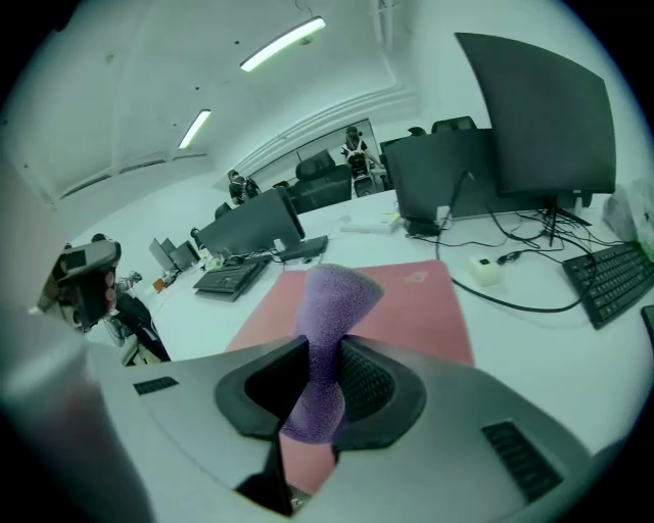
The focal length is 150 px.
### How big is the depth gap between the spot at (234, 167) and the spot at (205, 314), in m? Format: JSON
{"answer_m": 2.845}

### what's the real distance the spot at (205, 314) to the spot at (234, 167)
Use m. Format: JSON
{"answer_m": 4.265}

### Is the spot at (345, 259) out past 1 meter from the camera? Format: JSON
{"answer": false}

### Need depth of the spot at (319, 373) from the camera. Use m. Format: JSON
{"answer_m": 0.089}

